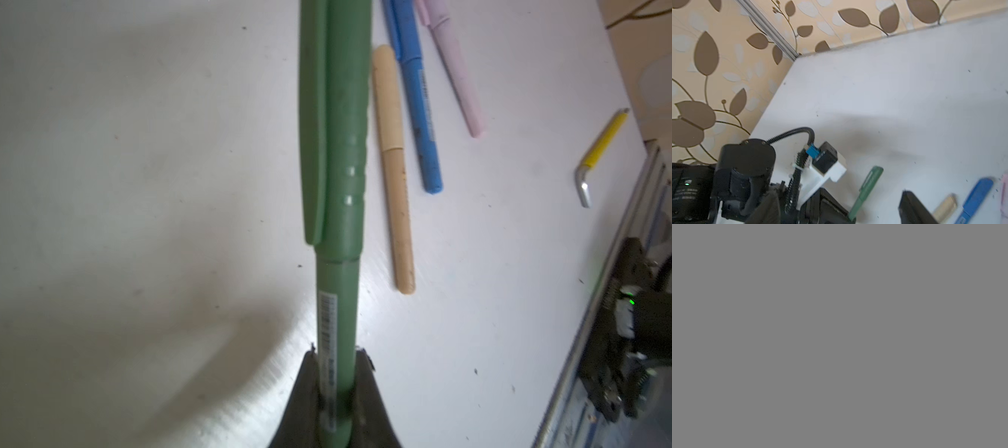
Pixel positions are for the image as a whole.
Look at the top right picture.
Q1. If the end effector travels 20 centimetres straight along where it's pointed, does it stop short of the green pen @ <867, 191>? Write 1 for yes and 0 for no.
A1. 0

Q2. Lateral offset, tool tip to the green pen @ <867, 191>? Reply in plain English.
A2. I need to move sideways to line up with the green pen @ <867, 191>, and the move is 0.046 metres right.

